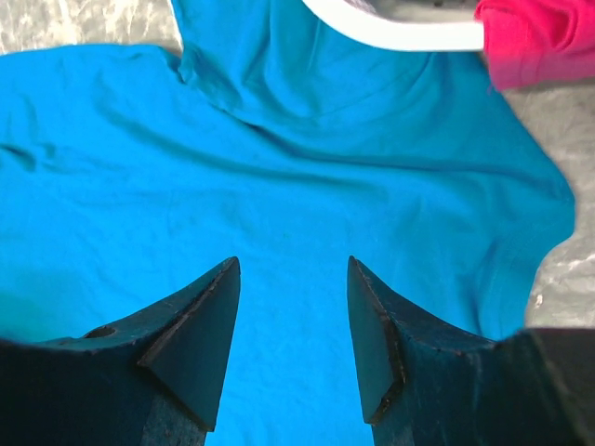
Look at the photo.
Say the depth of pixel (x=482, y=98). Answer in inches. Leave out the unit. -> 8.9
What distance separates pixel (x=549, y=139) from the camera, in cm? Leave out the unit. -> 22.0
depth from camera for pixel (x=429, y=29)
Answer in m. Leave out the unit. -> 0.151
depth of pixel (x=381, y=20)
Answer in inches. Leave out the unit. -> 6.1
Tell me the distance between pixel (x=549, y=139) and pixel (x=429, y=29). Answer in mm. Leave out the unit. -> 123
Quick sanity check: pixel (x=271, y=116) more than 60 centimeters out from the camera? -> No
